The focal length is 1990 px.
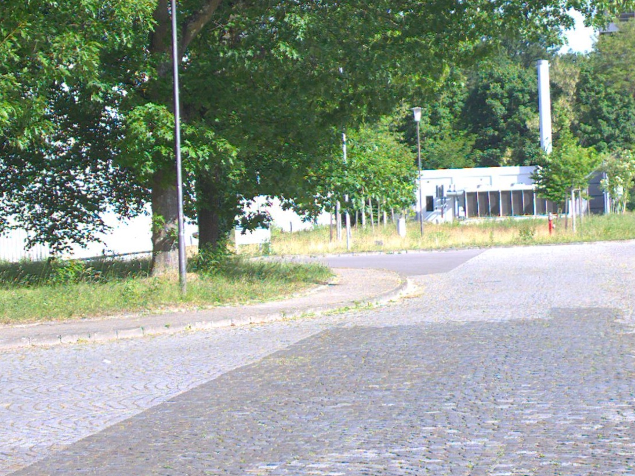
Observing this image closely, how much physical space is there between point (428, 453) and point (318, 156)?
98.8ft

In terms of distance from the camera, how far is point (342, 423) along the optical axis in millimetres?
13824

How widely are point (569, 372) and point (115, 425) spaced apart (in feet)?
15.6

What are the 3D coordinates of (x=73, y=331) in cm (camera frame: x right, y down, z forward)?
(-317, 121, 2584)

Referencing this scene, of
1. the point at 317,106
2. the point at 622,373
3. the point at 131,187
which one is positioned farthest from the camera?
the point at 317,106

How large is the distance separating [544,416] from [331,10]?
82.0 ft

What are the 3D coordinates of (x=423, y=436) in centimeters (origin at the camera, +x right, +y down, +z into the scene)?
(69, 129, 1300)

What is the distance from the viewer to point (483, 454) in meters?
12.0

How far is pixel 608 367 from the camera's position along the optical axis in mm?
17977

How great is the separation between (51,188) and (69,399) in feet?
72.7

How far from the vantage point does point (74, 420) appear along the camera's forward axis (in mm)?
14752

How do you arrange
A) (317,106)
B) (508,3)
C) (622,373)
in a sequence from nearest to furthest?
1. (622,373)
2. (508,3)
3. (317,106)

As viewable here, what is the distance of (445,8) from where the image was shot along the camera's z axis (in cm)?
3718

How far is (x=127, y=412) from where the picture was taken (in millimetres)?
15136

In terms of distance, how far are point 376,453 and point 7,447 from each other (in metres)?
2.60

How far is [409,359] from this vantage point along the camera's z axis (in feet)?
63.2

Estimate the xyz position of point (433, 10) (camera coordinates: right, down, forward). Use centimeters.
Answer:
(217, -424, 3718)

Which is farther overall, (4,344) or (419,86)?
(419,86)

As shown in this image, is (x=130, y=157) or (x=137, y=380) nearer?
(x=137, y=380)

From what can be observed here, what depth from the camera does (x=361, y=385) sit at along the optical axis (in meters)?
16.7

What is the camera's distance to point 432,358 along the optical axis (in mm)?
19470

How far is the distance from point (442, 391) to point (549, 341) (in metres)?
5.41

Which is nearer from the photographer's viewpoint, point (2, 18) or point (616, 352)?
point (616, 352)
